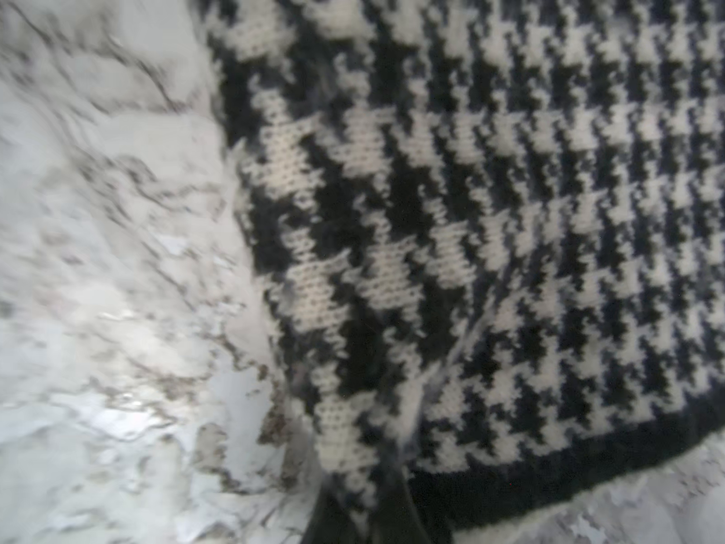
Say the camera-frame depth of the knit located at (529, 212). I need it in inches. Around 3.9 inches.
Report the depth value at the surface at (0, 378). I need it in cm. Around 7.8 centimetres.
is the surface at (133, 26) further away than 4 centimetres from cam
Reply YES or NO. YES.
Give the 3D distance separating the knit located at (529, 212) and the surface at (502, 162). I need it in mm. Around 18 millimetres.
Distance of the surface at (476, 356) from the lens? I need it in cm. Around 10.1 centimetres.
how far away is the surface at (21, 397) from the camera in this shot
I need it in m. Around 0.079 metres.
